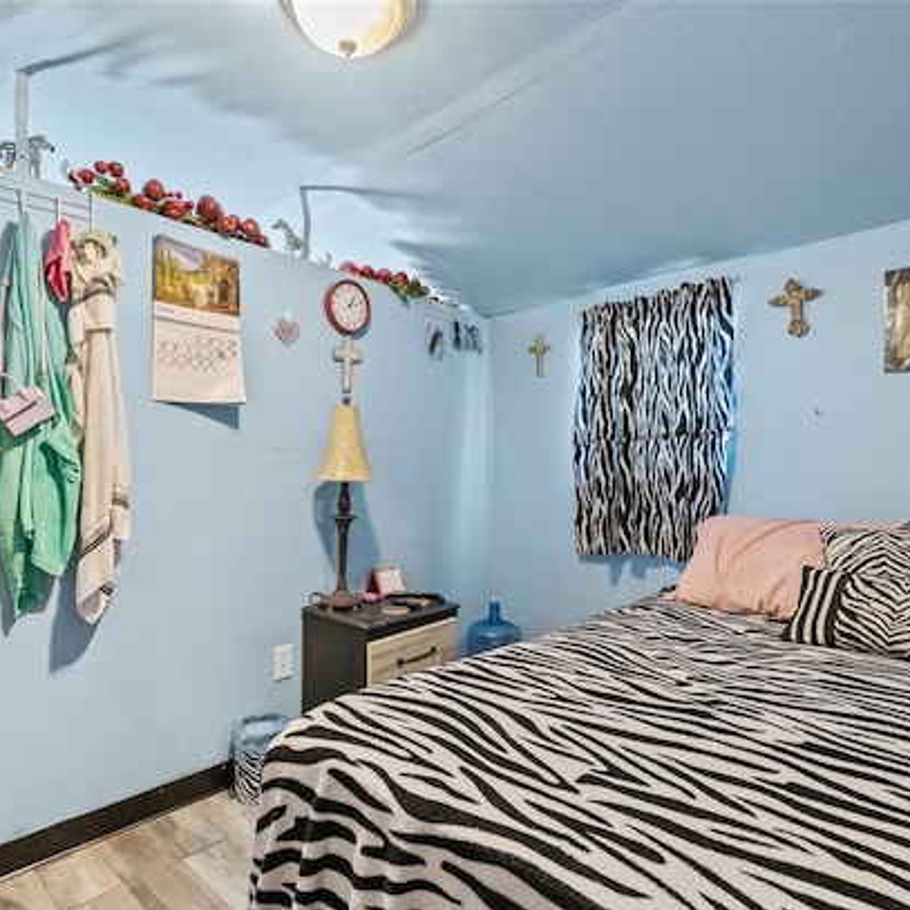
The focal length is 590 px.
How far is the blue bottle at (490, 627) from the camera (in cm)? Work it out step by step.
Edges: (466, 654), (512, 621)
Real size ≈ 29.9 cm
Size in the image = √((512 − 466)² + (654 − 621)²) = 57 px
Depth = focal length × real size ÷ size in the image = 590 × 29.9 ÷ 57 = 309.5 cm
